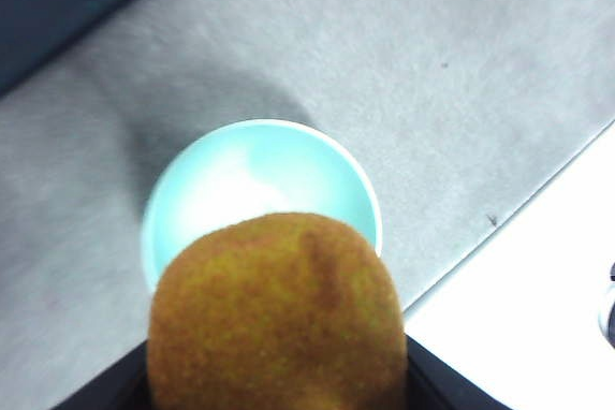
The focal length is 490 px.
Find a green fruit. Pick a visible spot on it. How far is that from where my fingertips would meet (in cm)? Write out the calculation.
Where the fingertips would meet: pixel (283, 342), depth ≈ 12.3 cm
Green fruit: pixel (277, 357), depth ≈ 8.9 cm
Forward = object depth − fingertip depth = 8.9 − 12.3 = -3.4 cm
Right of the fingertips ≈ -0.1 cm
Down from the fingertips ≈ -0.5 cm
Straight-line distance = √(forward² + right² + down²) = √((-3.4)² + (-0.1)² + (-0.5)²) = 3.4 cm
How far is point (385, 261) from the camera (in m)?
0.318
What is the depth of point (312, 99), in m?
0.305
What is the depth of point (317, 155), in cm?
26.6
